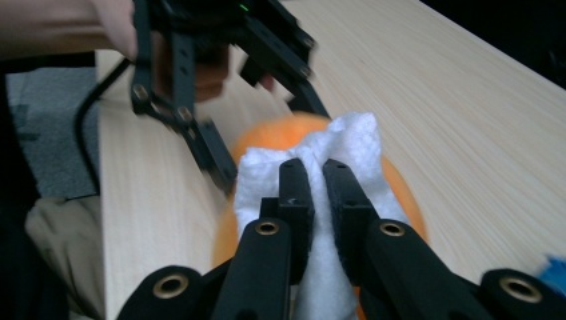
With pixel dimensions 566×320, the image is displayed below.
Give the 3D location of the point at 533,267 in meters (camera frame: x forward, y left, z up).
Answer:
(0.232, -0.202, -0.087)

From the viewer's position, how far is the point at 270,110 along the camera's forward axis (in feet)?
1.092

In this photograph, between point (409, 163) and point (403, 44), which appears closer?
point (409, 163)

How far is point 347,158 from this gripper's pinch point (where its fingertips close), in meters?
0.018

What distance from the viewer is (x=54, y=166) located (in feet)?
3.528

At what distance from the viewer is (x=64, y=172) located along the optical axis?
106.1cm

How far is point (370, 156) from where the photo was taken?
0.113m

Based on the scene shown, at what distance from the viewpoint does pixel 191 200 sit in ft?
0.811

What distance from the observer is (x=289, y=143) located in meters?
0.127

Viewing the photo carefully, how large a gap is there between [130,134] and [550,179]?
433 millimetres

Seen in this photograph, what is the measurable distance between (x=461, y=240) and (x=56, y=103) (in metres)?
1.600

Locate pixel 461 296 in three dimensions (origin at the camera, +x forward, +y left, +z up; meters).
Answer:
(0.048, -0.030, -0.023)

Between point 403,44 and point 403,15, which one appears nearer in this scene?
point 403,44

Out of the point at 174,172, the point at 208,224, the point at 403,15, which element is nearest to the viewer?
the point at 208,224

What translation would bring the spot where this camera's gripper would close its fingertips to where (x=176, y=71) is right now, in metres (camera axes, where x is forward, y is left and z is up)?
(0.038, 0.064, 0.052)

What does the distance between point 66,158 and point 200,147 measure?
48.66 inches

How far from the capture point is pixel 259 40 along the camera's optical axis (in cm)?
17.5

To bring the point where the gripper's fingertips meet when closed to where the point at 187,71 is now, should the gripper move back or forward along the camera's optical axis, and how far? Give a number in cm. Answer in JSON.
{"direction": "forward", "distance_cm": 4.1}

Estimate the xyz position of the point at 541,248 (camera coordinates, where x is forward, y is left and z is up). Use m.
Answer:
(0.244, -0.219, -0.075)

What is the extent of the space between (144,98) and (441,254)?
24.1cm

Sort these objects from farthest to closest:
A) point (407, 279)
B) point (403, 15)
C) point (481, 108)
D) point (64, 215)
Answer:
1. point (403, 15)
2. point (481, 108)
3. point (64, 215)
4. point (407, 279)

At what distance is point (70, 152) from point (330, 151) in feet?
4.324

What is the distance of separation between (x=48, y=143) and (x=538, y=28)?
217.8cm

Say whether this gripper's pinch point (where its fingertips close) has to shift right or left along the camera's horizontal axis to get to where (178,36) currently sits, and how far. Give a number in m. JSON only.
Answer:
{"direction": "left", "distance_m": 0.065}

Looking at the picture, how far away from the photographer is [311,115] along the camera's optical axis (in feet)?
0.578

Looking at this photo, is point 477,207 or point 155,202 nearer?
point 155,202

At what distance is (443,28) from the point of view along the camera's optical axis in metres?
0.520
